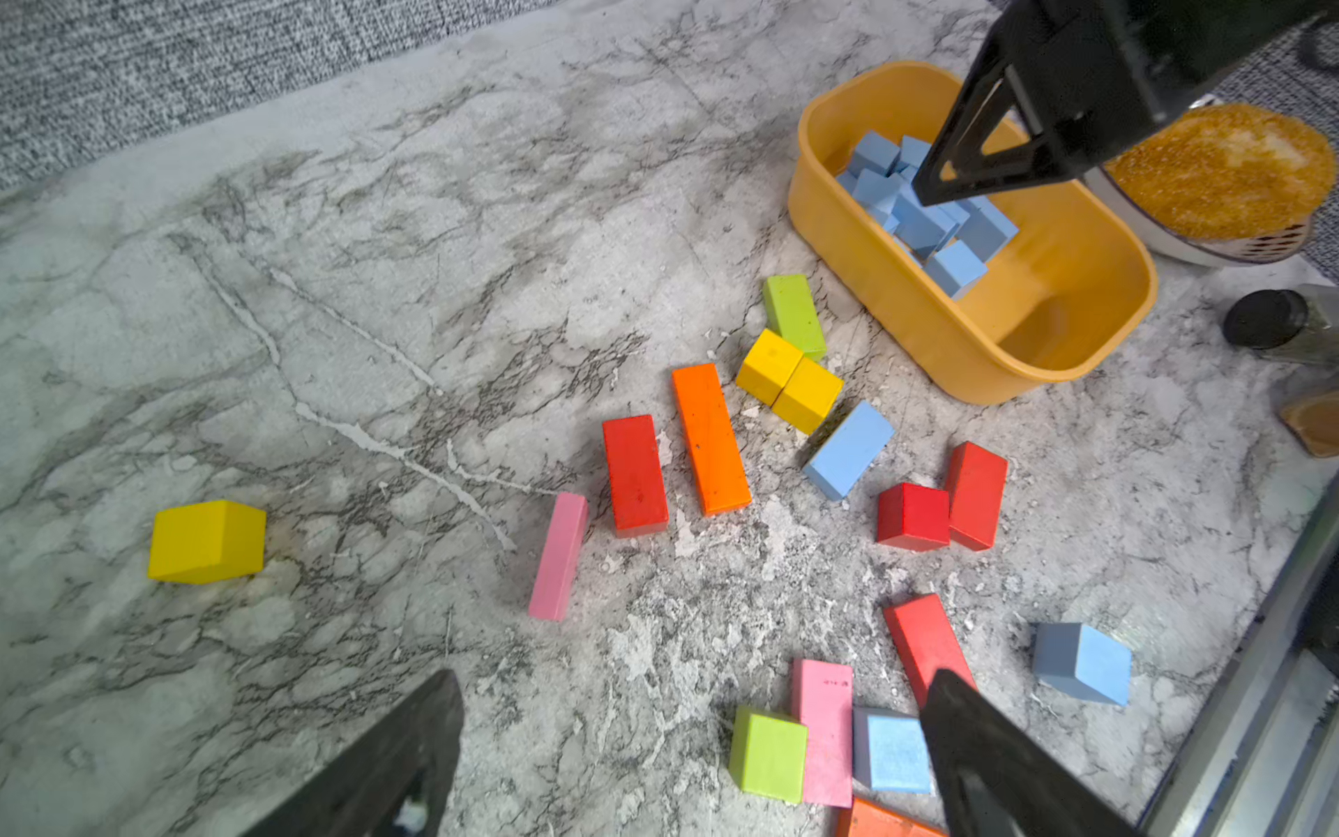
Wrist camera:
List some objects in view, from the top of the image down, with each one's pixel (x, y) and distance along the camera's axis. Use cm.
blue block: [987, 230], 34.9 cm
blue block: [955, 268], 32.8 cm
yellow plastic bin: [1074, 282], 34.5 cm
green block: [791, 311], 31.7 cm
yellow block: [771, 361], 28.5 cm
yellow block: [811, 393], 28.1 cm
blue block: [855, 444], 28.8 cm
red block: [977, 476], 29.1 cm
orange block: [723, 487], 27.0 cm
red block: [639, 501], 24.8 cm
red block: [912, 517], 26.2 cm
pink block: [568, 525], 23.9 cm
yellow block: [206, 543], 21.6 cm
blue block: [1077, 660], 24.6 cm
pink block: [822, 700], 23.8 cm
green block: [768, 750], 21.5 cm
blue block: [890, 752], 22.1 cm

